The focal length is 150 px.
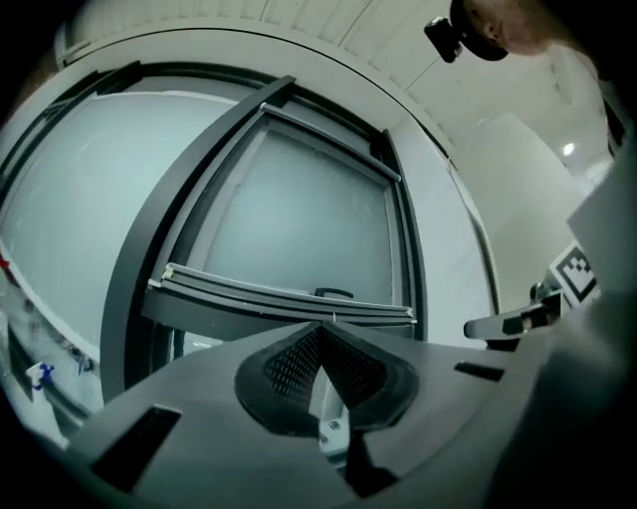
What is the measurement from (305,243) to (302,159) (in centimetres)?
41.2

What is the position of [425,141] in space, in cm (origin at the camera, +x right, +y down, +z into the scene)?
(65.9, -68.6, 68.6)

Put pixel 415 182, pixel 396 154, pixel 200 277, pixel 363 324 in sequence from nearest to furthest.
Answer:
pixel 200 277 < pixel 363 324 < pixel 415 182 < pixel 396 154

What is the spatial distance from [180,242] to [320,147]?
28.19 inches

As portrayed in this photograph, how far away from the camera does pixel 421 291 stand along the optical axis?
533 mm

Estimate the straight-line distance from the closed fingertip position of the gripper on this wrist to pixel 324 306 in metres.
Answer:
0.30

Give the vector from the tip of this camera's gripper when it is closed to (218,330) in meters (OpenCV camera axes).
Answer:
(-0.219, 0.112, 0.151)

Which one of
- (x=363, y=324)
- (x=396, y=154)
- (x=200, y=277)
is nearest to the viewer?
(x=200, y=277)

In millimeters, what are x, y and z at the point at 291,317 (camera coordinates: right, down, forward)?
(-66, 156, 338)

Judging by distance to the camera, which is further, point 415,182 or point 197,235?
point 415,182

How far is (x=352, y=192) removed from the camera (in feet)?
2.29

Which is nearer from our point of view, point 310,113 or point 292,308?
point 292,308

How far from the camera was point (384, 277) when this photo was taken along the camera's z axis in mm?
616

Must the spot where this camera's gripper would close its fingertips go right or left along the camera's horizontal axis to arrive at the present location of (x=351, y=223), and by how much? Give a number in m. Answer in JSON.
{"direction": "right", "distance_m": 0.133}

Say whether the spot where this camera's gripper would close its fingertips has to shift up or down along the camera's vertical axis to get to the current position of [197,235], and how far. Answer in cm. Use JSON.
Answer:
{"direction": "up", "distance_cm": 10.0}

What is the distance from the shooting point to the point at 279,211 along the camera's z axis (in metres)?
0.49

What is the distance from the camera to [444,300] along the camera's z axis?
0.46 meters

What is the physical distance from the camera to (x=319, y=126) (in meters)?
0.92

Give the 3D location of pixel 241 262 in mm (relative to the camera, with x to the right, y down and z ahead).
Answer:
(-217, 30, 394)

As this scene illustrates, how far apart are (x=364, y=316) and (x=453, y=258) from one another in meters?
0.42

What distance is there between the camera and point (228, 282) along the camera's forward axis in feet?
1.00

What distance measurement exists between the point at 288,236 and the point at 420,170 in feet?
2.75

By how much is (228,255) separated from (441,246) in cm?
78.5

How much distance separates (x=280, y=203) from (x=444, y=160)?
0.83m

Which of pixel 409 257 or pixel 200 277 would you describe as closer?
pixel 200 277

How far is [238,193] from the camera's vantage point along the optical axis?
0.45 m

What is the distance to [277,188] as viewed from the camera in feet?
1.70
